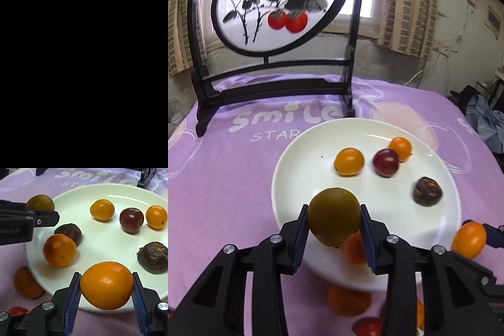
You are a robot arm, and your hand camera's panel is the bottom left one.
> Confirm or deny: the orange at [60, 249] is wider than 2cm. Reply YES or NO.
YES.
> How far away from the viewer does the orange at [60, 249] sit?
Maybe 18.3cm.
